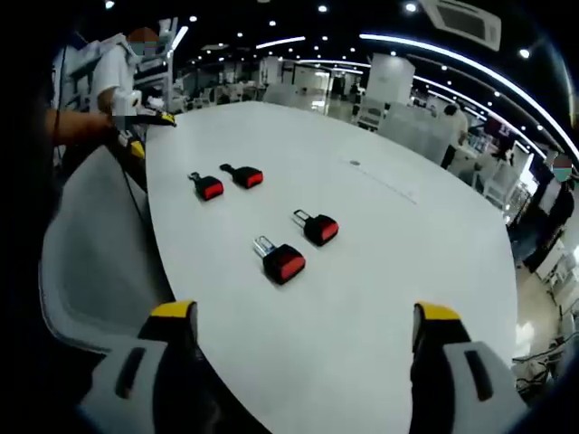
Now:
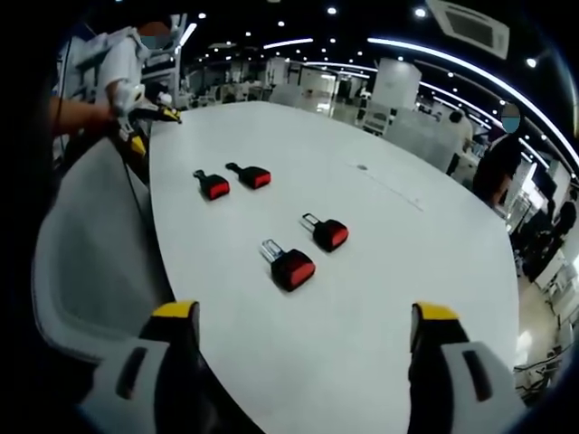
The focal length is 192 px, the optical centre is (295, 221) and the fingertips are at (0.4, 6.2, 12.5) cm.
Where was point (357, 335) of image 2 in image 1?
[351, 329]
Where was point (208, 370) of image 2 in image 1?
[209, 367]
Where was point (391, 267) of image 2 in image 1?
[384, 260]
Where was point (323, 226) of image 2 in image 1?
[313, 221]
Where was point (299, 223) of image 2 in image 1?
[291, 219]
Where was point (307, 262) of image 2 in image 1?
[297, 256]
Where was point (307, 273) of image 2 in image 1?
[297, 267]
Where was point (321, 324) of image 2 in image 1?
[314, 316]
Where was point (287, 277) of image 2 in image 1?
[278, 271]
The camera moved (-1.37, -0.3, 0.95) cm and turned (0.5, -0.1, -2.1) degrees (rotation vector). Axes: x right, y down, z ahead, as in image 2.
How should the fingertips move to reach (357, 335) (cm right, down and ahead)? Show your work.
In image 1: (351, 329)
Lens distortion: too large to triangulate
Estimated depth ≈ 21.0 cm
Right of the camera ≈ 8.2 cm
Down from the camera ≈ 15.1 cm
Offset = (right, down, depth) - fingertips = (8.2, 15.1, 21.0) - (0.4, 6.2, 12.5) = (7.8, 8.9, 8.5) cm
Between the fingers? no
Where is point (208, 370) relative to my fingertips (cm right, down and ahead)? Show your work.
In image 1: (209, 367)
Lens distortion: too large to triangulate
Estimated depth ≈ 15.3 cm
Right of the camera ≈ -10.0 cm
Down from the camera ≈ 17.2 cm
Offset = (right, down, depth) - fingertips = (-10.0, 17.2, 15.3) - (0.4, 6.2, 12.5) = (-10.4, 11.0, 2.8) cm
Between the fingers? no
